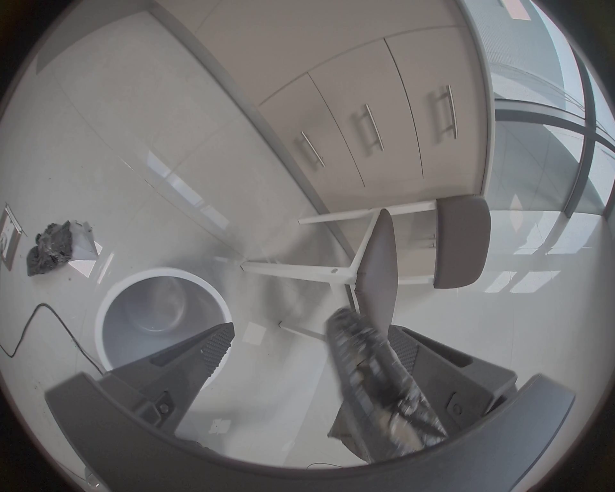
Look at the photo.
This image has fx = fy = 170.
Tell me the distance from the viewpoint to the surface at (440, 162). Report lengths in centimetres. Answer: I'd estimate 40.2 cm.
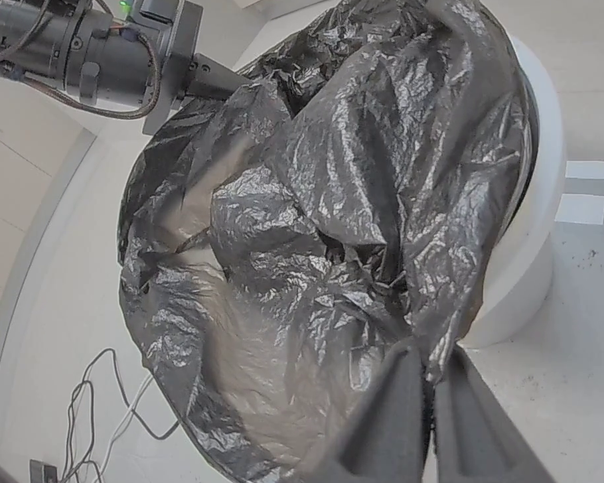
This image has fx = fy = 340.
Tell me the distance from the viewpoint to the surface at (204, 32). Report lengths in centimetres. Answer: I'd estimate 101.0 cm.
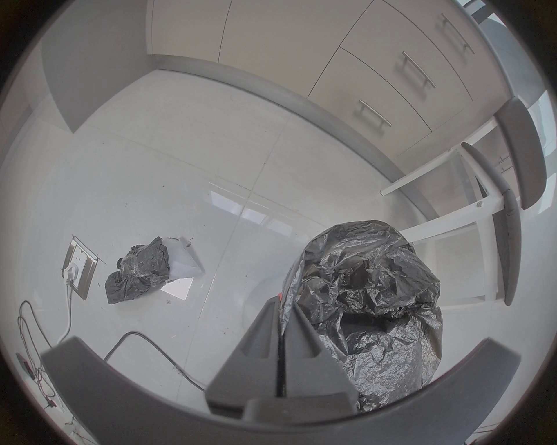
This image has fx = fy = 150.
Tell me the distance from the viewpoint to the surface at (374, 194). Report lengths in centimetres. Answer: I'd estimate 59.2 cm.
